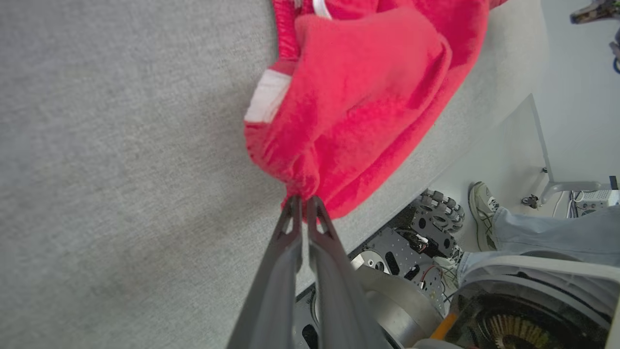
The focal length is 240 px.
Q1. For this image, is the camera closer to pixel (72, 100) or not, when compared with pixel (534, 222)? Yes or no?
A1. yes

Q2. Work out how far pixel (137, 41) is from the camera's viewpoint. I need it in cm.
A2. 12.4 centimeters

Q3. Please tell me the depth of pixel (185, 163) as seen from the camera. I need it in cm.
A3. 13.7 centimeters

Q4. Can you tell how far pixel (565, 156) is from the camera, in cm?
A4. 113.8 centimeters

